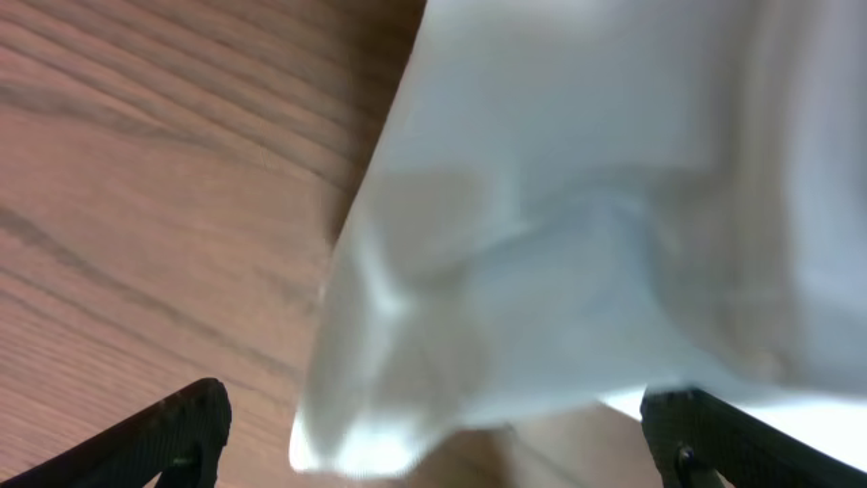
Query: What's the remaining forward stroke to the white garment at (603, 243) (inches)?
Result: 1.3
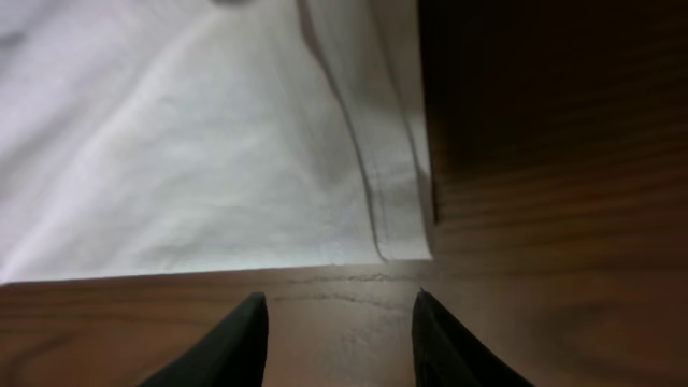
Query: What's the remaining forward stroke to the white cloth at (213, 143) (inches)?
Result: 2.3
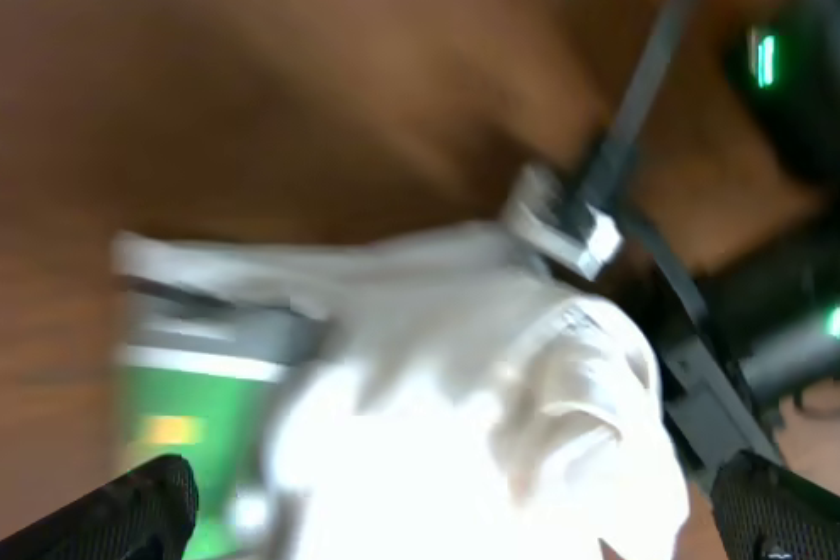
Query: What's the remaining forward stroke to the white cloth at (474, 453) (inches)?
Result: 3.1
